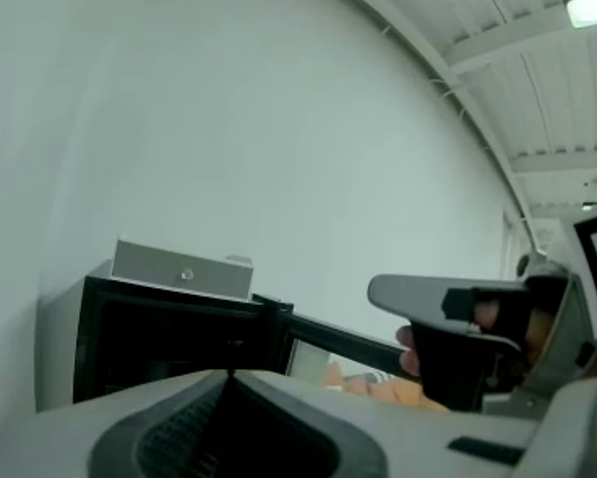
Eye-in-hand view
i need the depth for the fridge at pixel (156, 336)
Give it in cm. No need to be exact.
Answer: Approximately 36 cm
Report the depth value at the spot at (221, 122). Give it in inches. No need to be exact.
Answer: Approximately 31 in
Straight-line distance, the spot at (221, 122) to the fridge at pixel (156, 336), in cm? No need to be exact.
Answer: Approximately 72 cm
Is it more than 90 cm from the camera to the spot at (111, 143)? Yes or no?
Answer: No
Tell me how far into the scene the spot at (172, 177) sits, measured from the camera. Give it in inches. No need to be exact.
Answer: Approximately 27 in
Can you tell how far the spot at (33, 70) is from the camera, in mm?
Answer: Approximately 314 mm
